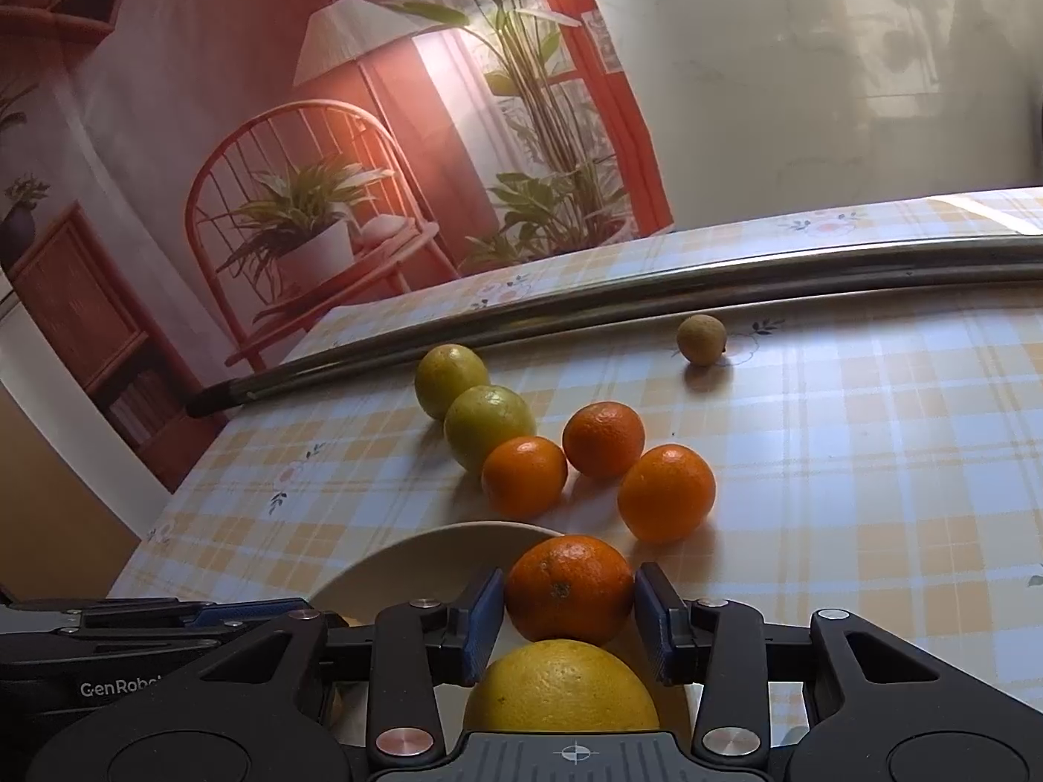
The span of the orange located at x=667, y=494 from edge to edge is 38 mm.
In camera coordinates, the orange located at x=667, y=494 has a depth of 205 mm.
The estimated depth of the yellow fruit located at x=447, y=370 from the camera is 318 mm.
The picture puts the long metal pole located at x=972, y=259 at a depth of 240 mm.
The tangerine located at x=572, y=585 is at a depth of 132 mm.
